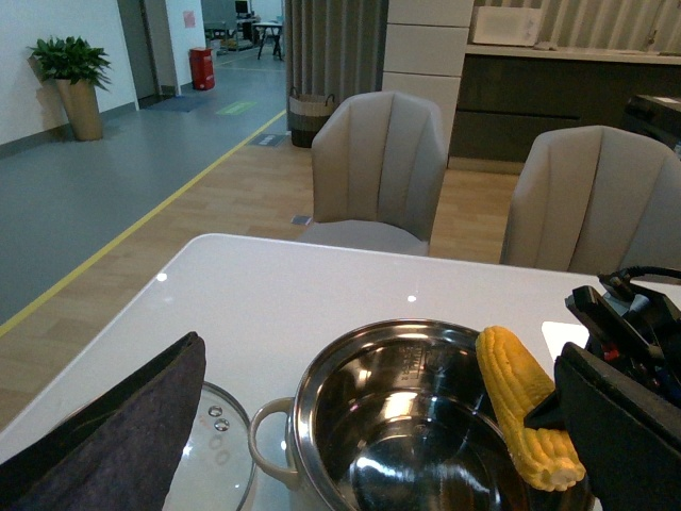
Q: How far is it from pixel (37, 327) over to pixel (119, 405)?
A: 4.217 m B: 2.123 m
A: B
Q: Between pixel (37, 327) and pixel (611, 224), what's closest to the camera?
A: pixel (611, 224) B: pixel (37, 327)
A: A
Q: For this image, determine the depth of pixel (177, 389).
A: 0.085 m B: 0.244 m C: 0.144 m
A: A
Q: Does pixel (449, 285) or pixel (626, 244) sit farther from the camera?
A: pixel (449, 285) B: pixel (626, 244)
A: B
